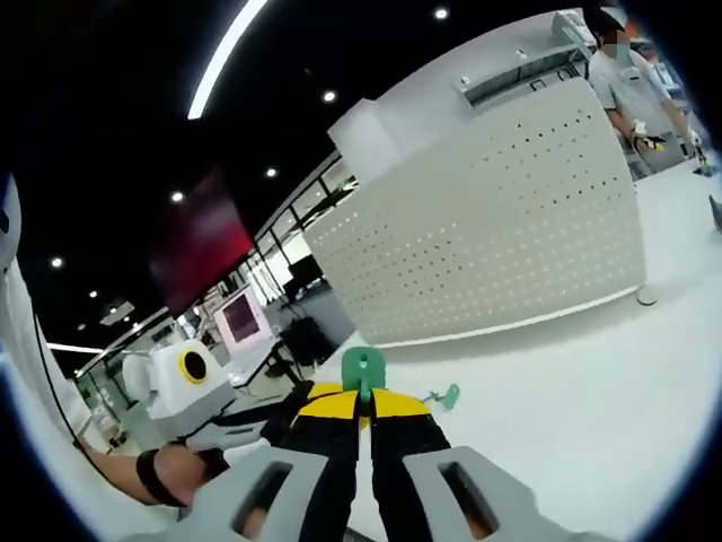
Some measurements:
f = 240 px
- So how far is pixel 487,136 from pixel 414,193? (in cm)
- 16.9 cm.
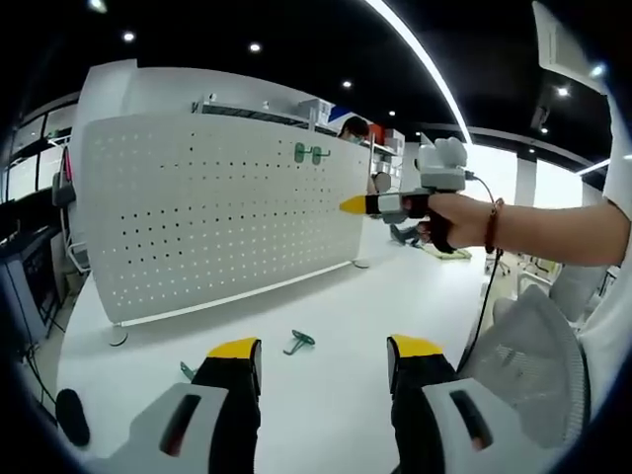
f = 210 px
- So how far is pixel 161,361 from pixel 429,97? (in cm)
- 467.3 cm.
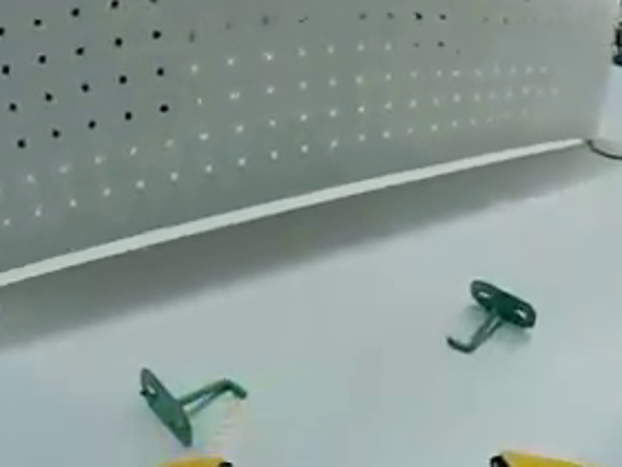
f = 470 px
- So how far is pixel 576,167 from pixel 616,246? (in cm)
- 17.0 cm.
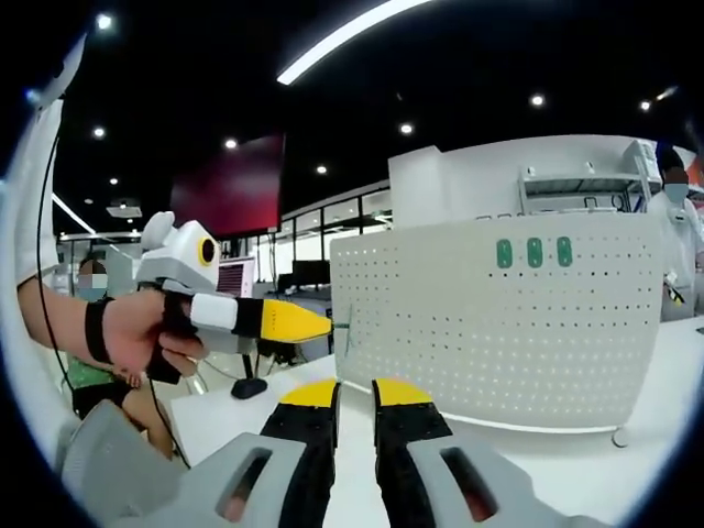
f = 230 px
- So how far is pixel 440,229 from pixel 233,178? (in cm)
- 69.1 cm.
